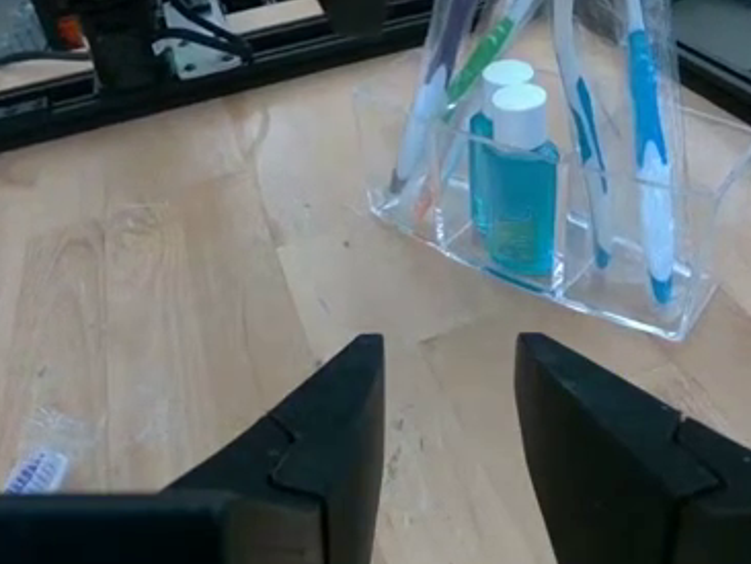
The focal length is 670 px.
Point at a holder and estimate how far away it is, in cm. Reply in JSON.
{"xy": [608, 294], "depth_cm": 30.8}
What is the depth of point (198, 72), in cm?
51.7
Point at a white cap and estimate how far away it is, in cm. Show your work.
Pixel: (520, 130)
Endpoints: (518, 85), (518, 146)
Span in pixels = 146 - 85 = 61 px
True span ≈ 2.6 cm
Depth = focal length * true span / span in pixels = 670 * 2.6 / 61 = 28.6 cm
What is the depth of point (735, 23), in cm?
251.8
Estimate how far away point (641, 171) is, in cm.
29.3
